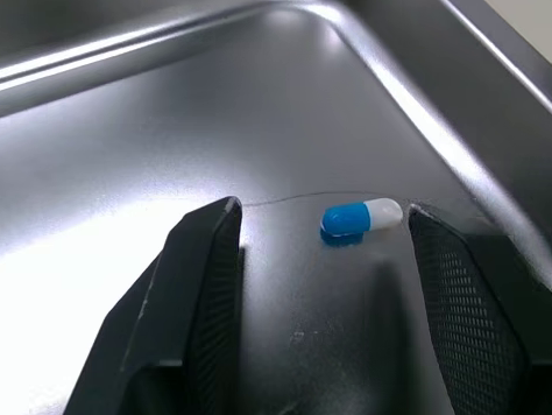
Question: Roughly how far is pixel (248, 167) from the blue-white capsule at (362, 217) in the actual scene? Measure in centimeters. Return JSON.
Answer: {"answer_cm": 3.3}

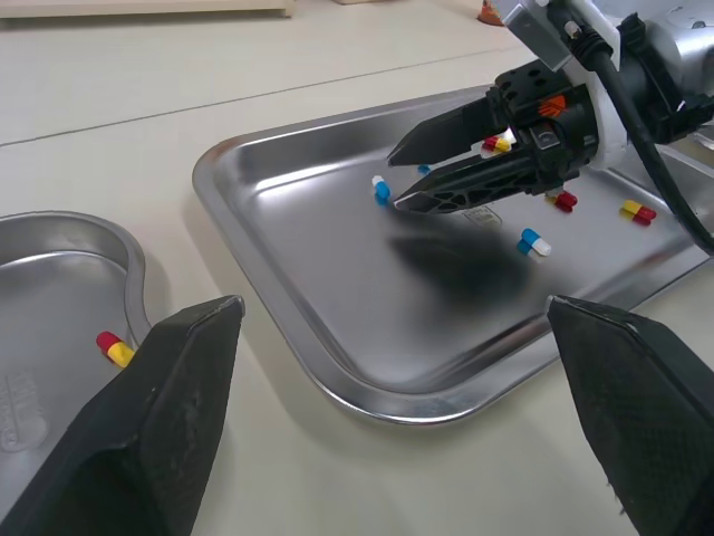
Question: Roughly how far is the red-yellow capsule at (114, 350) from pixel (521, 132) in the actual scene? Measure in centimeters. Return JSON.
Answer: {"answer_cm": 20.8}

